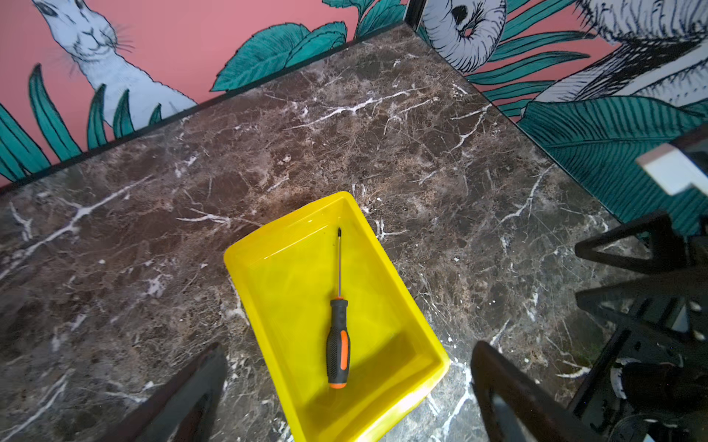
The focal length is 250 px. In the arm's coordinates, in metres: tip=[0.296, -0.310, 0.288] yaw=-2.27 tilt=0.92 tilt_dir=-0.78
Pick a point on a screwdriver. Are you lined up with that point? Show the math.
Screwdriver: at (337, 338)
Going straight down, the gripper lands at: (325, 348)
Error right in the picture ≈ 0.016 m
Error up in the picture ≈ 0.011 m
Picture right, in the arm's axes = (cos(yaw), sin(yaw)) = (cos(-2.27), sin(-2.27)) = (-0.644, -0.765)
Picture up, in the arm's axes = (-sin(yaw), cos(yaw)) = (0.765, -0.644)
Move = error right · picture right + error up · picture up = 0.016 · (-0.644, -0.765) + 0.011 · (0.765, -0.644) = (-0.002, -0.019) m
Goal = tip + move = (0.296, -0.310) + (-0.002, -0.019) = (0.294, -0.329) m
Length of the move = √((-0.002)² + (-0.019)²) = 0.019 m
Lined up (within 0.02 m)? 0.019 < 0.02, so yes
